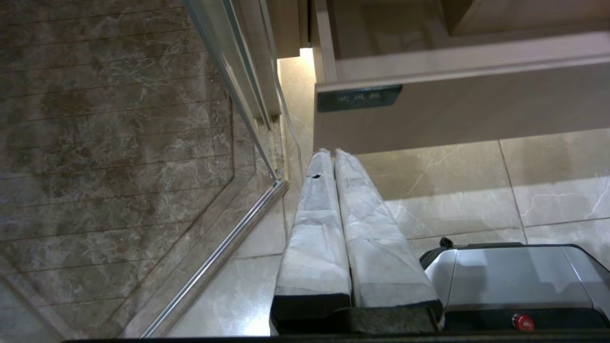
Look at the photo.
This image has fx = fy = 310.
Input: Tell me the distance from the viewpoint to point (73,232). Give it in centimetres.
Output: Around 74.4 cm.
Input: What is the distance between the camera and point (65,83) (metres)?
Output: Around 0.865 m.
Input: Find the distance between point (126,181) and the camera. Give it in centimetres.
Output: Around 77.2 cm.
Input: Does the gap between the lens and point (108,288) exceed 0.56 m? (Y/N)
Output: Y.
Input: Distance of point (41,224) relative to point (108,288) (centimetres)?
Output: Around 24.5 cm.
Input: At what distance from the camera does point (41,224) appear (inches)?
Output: Around 29.8 in.
